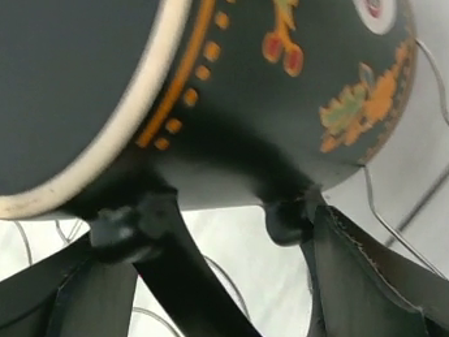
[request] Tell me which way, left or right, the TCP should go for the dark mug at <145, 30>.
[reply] It's left for the dark mug at <145, 30>.
